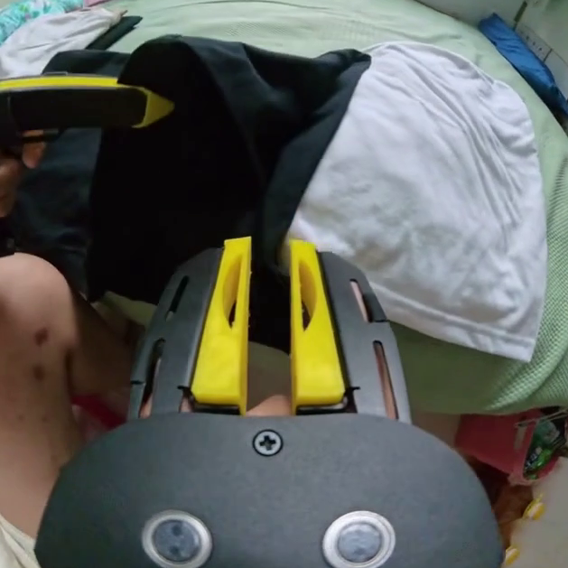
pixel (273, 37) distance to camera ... 35.1 centimetres
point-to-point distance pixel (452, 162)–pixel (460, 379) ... 24.2 centimetres
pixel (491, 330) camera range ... 20.8 centimetres
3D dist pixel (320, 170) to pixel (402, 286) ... 12.3 centimetres
